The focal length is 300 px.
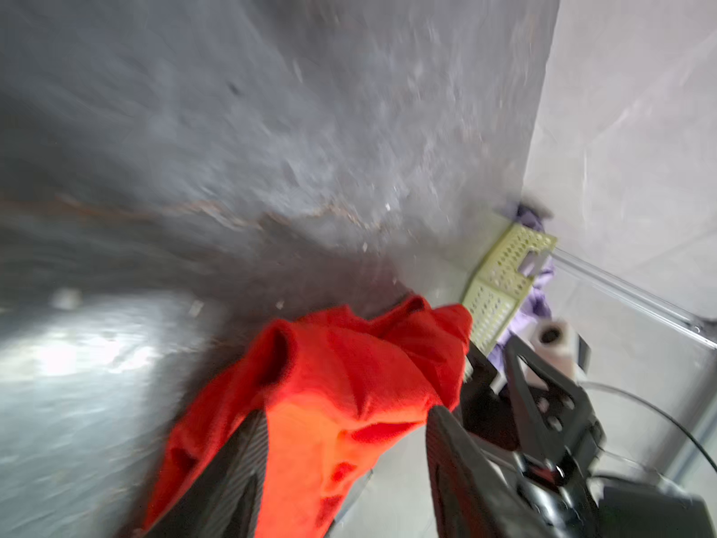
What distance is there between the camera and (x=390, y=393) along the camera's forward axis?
0.134 metres

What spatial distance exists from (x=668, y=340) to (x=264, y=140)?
92.2 centimetres

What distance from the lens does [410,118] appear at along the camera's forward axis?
141 millimetres

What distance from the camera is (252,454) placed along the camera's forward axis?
0.267 ft

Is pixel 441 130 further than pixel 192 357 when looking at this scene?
Yes

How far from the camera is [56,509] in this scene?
0.092 meters

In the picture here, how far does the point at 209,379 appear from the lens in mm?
118

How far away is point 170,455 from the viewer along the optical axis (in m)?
0.112

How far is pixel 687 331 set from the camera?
2.134 ft

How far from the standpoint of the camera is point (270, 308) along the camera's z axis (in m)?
0.127

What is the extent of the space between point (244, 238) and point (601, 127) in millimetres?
439

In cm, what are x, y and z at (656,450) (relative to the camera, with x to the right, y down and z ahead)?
(62.1, 35.4, 66.4)

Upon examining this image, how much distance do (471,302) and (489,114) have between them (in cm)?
41.9

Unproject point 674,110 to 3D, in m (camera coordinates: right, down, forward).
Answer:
(0.305, -0.143, 0.296)

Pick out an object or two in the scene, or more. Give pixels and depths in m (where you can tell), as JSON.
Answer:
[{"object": "pale wall", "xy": [663, 116], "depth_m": 0.307}, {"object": "green lattice basket", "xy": [504, 275], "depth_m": 0.534}, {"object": "grey bench", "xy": [291, 140], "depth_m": 0.093}, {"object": "rumpled red tee", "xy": [338, 354], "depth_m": 0.129}, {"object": "lilac tee", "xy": [533, 303]}]

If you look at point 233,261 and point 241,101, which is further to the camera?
point 233,261

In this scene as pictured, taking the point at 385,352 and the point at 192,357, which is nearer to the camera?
the point at 192,357
